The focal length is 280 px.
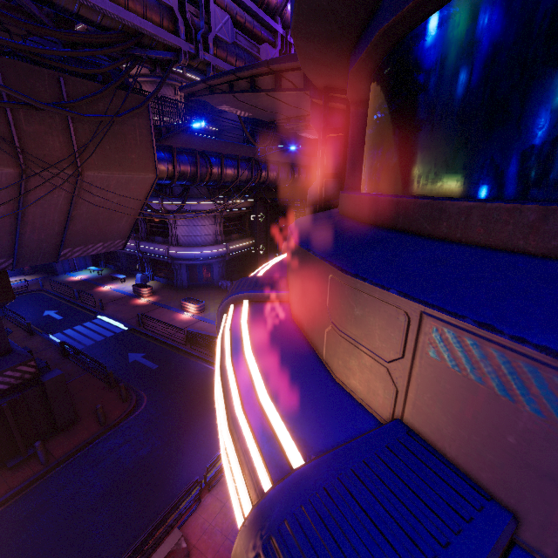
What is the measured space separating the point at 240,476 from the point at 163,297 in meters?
28.5

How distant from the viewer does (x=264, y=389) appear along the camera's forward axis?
1526 millimetres

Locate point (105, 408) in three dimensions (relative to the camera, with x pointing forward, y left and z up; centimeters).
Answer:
(1379, 855, -640)

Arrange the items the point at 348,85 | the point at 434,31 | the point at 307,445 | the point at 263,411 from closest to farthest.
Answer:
1. the point at 307,445
2. the point at 263,411
3. the point at 434,31
4. the point at 348,85

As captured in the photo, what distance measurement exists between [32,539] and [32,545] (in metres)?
0.20

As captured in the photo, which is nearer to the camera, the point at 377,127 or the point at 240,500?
the point at 240,500

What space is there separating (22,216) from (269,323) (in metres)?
10.8

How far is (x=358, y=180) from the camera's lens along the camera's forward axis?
3621mm

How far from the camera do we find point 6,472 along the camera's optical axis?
10.7 meters

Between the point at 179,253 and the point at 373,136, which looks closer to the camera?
the point at 373,136

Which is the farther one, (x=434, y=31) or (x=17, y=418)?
(x=17, y=418)

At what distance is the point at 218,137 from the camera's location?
35281 mm

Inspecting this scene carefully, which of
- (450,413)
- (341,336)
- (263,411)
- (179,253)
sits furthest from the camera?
(179,253)

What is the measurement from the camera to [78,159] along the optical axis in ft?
29.0

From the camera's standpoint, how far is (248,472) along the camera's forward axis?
120 cm

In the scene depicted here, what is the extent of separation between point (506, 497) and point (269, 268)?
3.19m

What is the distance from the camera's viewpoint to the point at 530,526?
2.79 feet

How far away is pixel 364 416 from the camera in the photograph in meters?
1.38

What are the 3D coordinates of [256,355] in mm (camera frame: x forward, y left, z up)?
(1866, 149, -510)

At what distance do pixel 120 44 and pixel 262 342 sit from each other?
29.1ft

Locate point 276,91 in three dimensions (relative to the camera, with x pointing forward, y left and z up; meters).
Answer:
(5.63, 0.04, 3.79)

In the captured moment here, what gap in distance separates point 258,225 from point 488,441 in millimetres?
32582

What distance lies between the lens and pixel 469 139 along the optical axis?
149 centimetres
